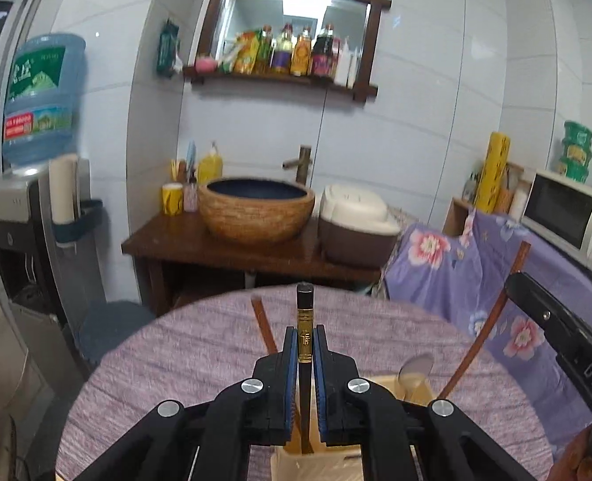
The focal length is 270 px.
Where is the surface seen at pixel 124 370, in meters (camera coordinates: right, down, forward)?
(-0.267, 0.191, 0.318)

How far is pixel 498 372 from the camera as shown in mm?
381

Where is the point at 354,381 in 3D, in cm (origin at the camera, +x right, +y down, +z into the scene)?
(1.8, 4.3, 7.3)

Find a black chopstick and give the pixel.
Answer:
(303, 317)

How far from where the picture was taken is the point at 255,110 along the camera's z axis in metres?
0.994

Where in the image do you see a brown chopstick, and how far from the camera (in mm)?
(262, 321), 182 mm

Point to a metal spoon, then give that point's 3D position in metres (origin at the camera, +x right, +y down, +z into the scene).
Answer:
[413,373], at (0.103, 0.115, 0.201)

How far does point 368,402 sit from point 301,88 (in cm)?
111.6

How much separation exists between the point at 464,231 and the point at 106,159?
4.319 ft

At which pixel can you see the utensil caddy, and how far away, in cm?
(317,475), 16.6 cm

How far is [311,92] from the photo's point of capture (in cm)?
97.2

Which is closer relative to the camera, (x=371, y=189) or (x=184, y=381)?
(x=184, y=381)

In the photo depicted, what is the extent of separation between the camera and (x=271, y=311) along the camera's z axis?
516mm

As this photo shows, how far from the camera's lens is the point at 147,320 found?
77.4 cm

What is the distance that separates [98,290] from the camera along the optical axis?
0.794 m

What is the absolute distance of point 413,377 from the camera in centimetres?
20.3

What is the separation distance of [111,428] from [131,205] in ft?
2.269

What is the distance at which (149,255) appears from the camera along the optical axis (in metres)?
0.711

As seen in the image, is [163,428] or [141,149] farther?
[141,149]

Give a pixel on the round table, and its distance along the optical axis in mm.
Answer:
[163,366], 348 mm

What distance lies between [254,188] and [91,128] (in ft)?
2.089

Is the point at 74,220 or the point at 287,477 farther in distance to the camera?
the point at 74,220
